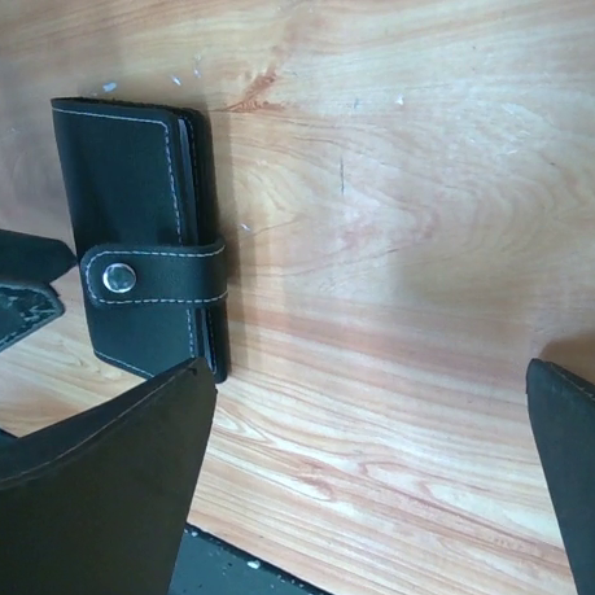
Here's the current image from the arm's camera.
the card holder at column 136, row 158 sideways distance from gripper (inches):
3.0 left
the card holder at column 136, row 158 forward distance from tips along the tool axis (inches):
3.0
